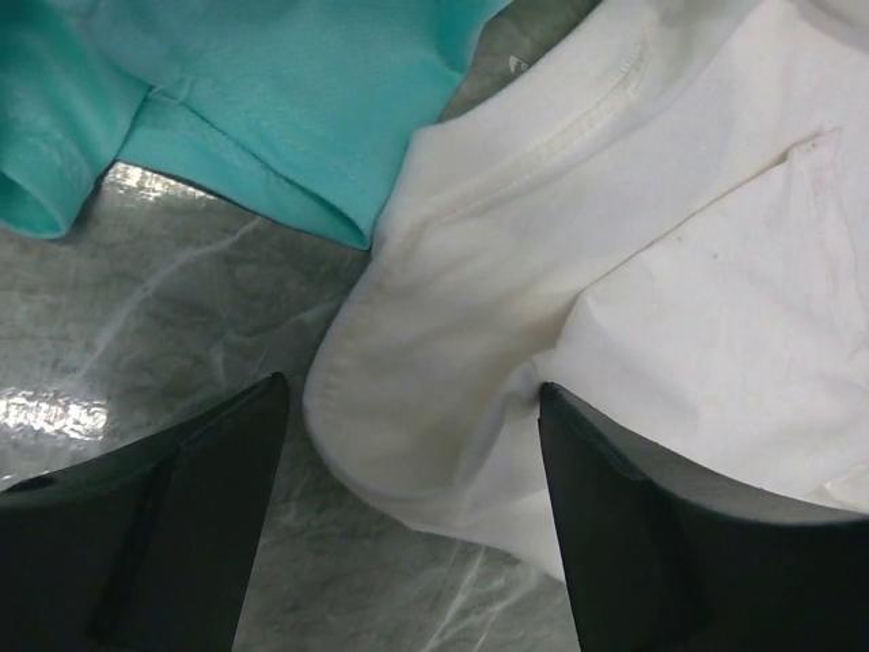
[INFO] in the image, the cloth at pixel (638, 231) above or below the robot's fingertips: above
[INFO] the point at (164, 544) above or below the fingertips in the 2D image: below
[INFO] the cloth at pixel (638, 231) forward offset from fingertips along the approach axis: 3.0 inches
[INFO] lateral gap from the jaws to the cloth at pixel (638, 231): 3.3 inches to the right
